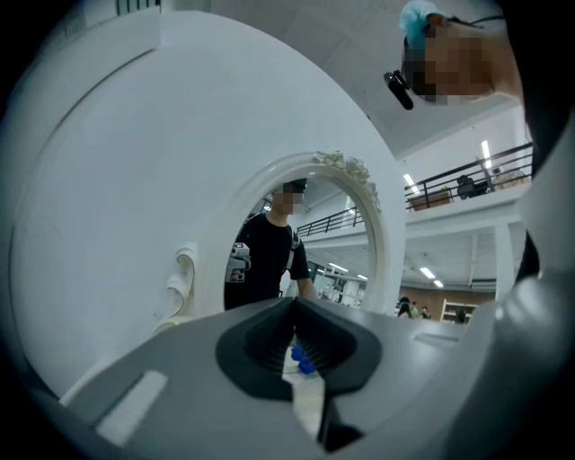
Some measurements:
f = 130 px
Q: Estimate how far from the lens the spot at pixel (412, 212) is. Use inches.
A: 85.1 inches
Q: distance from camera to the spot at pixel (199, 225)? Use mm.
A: 225 millimetres
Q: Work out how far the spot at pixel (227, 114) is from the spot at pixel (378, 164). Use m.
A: 0.686 metres
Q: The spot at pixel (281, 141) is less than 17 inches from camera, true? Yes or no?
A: yes
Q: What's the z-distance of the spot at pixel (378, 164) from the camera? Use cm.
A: 58.3 centimetres
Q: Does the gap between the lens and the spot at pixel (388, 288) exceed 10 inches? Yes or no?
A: yes
